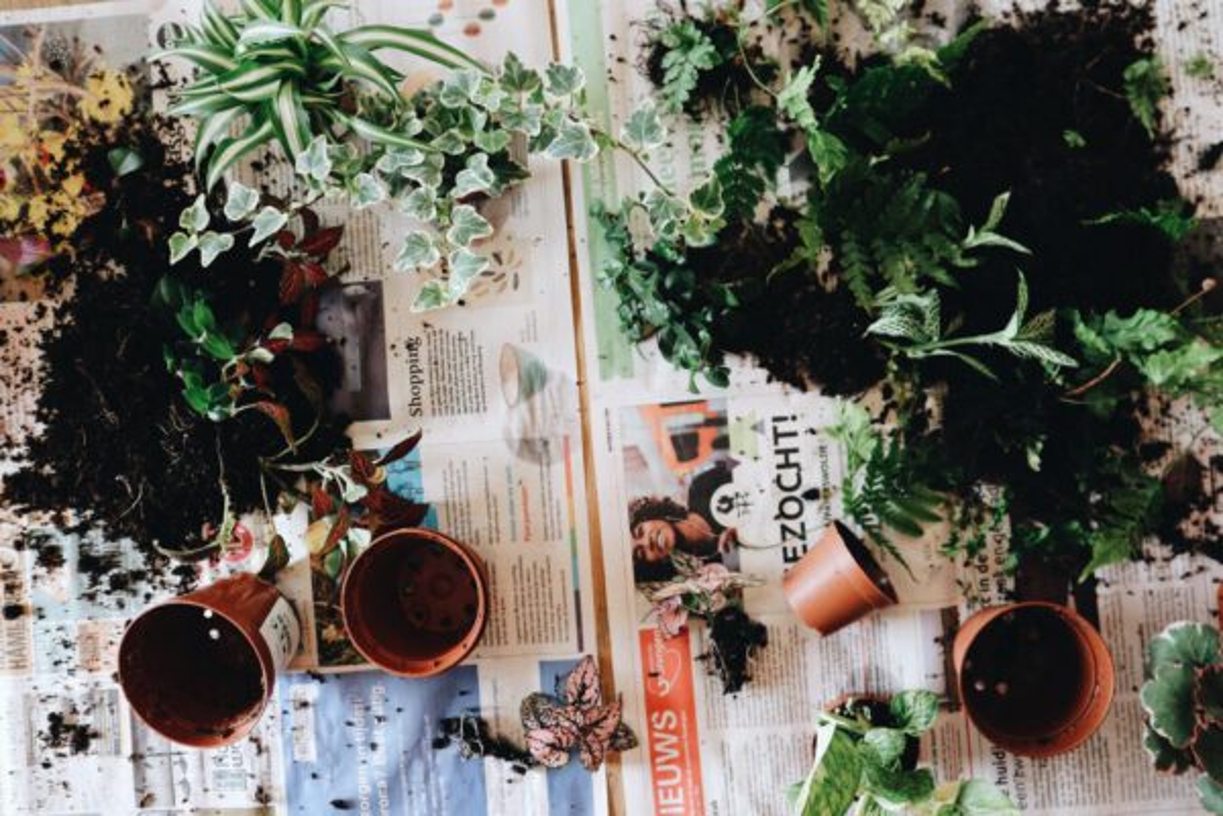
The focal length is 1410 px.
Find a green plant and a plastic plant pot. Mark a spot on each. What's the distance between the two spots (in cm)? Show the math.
Green plant: at (936, 343), depth ≈ 88.4 cm
Plastic plant pot: at (208, 659), depth ≈ 94.2 cm
Gap in the image plane ≈ 51.7 cm
Depth gap = 94.2 - 88.4 = 5.8 cm
Straight-line distance = √(gap in the image plane² + depth gap²) = √(51.7² + 5.8²) = 52.0 cm
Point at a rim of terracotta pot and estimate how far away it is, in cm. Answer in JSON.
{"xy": [249, 639], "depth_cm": 88.8}
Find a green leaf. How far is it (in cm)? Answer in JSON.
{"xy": [1171, 702], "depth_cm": 86.6}
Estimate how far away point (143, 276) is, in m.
0.940
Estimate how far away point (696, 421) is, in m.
0.947
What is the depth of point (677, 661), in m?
0.946
